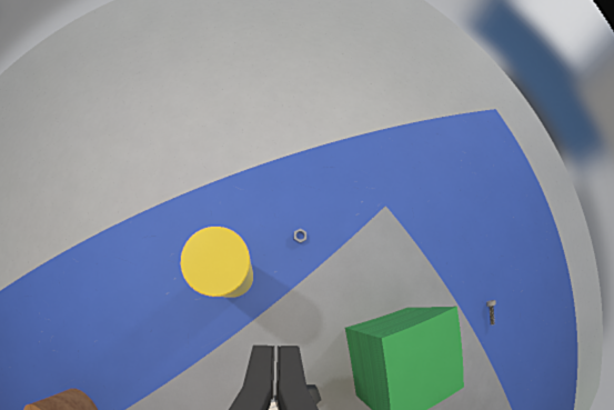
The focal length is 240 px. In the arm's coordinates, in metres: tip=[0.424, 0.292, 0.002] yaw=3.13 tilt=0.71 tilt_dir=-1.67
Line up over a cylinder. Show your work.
Cylinder: at (217, 262)
Spot straight below the gripper: (268, 333)
Error right in the picture ≈ -0.026 m
Error up in the picture ≈ 0.041 m
Picture right, in the arm's axes = (cos(yaw), sin(yaw)) = (cos(3.13), sin(3.13)) = (-1.000, 0.012)
Picture up, in the arm's axes = (-sin(yaw), cos(yaw)) = (-0.012, -1.000)
Move = error right × picture right + error up × picture up = -0.026 × (-1.000, 0.012) + 0.041 × (-0.012, -1.000) = (0.026, -0.041) m
Target = tip + move = (0.424, 0.292) + (0.026, -0.041) = (0.450, 0.251) m
Length of the move = √(0.026² + (-0.041)²) = 0.049 m
Lined up before moving (within 0.02 m)? 0.049 ≥ 0.02, so no
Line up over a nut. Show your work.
Nut: at (300, 231)
Spot straight below the gripper: (268, 333)
Error right in the picture ≈ 0.023 m
Error up in the picture ≈ 0.077 m
Picture right, in the arm's axes = (cos(yaw), sin(yaw)) = (cos(3.13), sin(3.13)) = (-1.000, 0.012)
Picture up, in the arm's axes = (-sin(yaw), cos(yaw)) = (-0.012, -1.000)
Move = error right × picture right + error up × picture up = 0.023 × (-1.000, 0.012) + 0.077 × (-0.012, -1.000) = (-0.024, -0.077) m
Target = tip + move = (0.424, 0.292) + (-0.024, -0.077) = (0.400, 0.215) m
Length of the move = √((-0.024)² + (-0.077)²) = 0.081 m
Lined up before moving (within 0.02 m)? 0.081 ≥ 0.02, so no
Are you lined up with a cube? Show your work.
Cube: at (406, 360)
Spot straight below the gripper: (268, 333)
Error right in the picture ≈ 0.077 m
Error up in the picture ≈ -0.012 m
Picture right, in the arm's axes = (cos(yaw), sin(yaw)) = (cos(3.13), sin(3.13)) = (-1.000, 0.012)
Picture up, in the arm's axes = (-sin(yaw), cos(yaw)) = (-0.012, -1.000)
Move = error right × picture right + error up × picture up = 0.077 × (-1.000, 0.012) + (-0.012) × (-0.012, -1.000) = (-0.077, 0.013) m
Target = tip + move = (0.424, 0.292) + (-0.077, 0.013) = (0.347, 0.305) m
Length of the move = √((-0.077)² + 0.013²) = 0.078 m
Lined up (within 0.02 m)? 0.078 ≥ 0.02, so no
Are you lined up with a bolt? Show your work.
Bolt: at (491, 310)
Spot straight below the gripper: (268, 333)
Error right in the picture ≈ 0.234 m
Error up in the picture ≈ 0.000 m
Picture right, in the arm's axes = (cos(yaw), sin(yaw)) = (cos(3.13), sin(3.13)) = (-1.000, 0.012)
Picture up, in the arm's axes = (-sin(yaw), cos(yaw)) = (-0.012, -1.000)
Move = error right × picture right + error up × picture up = 0.234 × (-1.000, 0.012) + 0.000 × (-0.012, -1.000) = (-0.234, 0.003) m
Target = tip + move = (0.424, 0.292) + (-0.234, 0.003) = (0.190, 0.295) m
Length of the move = √((-0.234)² + 0.003²) = 0.234 m
Lined up (within 0.02 m)? 0.234 ≥ 0.02, so no
